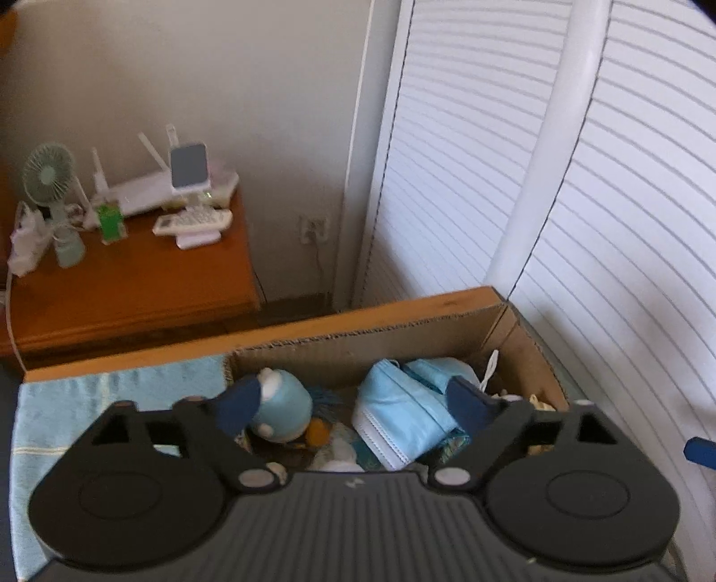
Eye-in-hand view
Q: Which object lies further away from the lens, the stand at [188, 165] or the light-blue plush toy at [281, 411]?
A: The stand is the more distant one.
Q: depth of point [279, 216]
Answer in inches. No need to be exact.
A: About 32in from the camera.
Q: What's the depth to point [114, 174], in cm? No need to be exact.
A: 55cm.
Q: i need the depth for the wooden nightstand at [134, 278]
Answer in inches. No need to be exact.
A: I'd say 16in.
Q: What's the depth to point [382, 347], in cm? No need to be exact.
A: Around 24cm.
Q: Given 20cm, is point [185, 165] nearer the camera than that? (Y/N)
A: N
